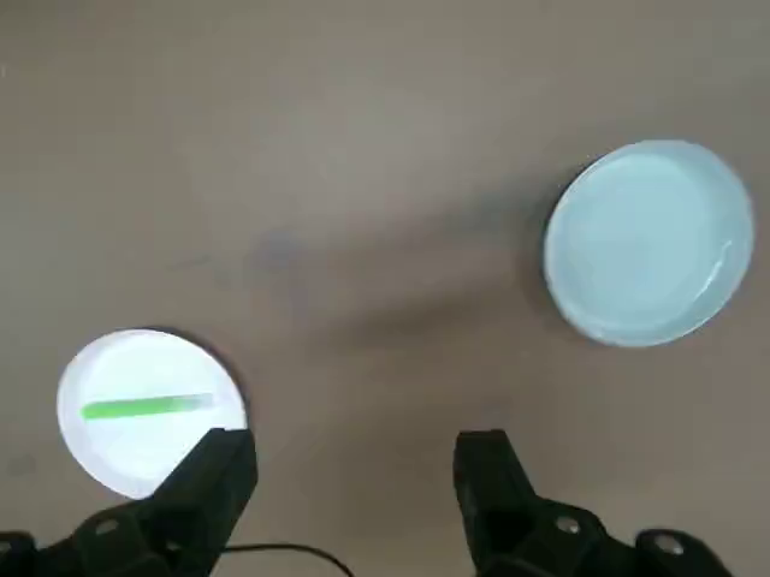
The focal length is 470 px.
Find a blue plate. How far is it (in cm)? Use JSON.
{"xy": [650, 244], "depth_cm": 42.8}
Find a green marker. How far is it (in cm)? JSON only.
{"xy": [146, 410], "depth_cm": 46.6}
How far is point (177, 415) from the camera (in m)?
0.47
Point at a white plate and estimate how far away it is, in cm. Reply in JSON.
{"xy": [134, 448], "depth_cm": 47.4}
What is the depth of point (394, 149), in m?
0.42
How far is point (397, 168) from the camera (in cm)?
42.0
